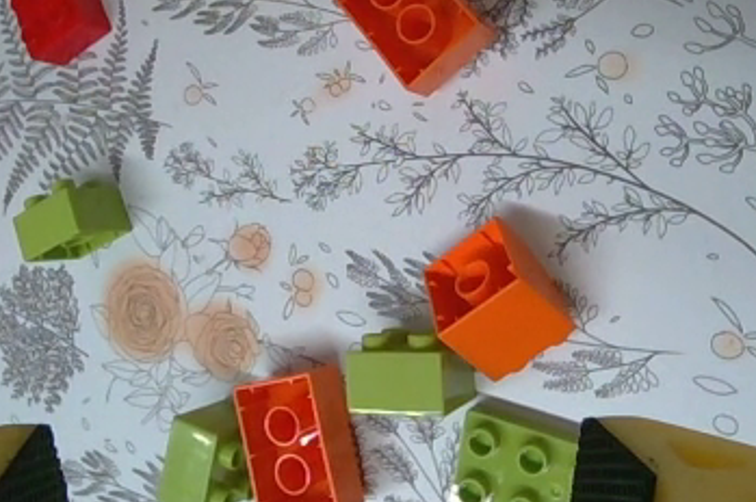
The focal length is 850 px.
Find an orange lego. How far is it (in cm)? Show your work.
Position in the image: (295, 420)
Endpoints: (248, 460), (354, 438)
Size in pixels = sqrt((354 - 248)^2 + (460 - 438)^2) = 108 px
True size ≈ 3.7 cm
Depth = focal length * true size / size in pixels = 850 * 3.7 / 108 = 29.1 cm
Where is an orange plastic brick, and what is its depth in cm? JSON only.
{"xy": [412, 14], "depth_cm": 27.6}
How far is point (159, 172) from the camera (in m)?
0.344
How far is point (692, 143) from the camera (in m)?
0.252
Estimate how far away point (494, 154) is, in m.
0.280
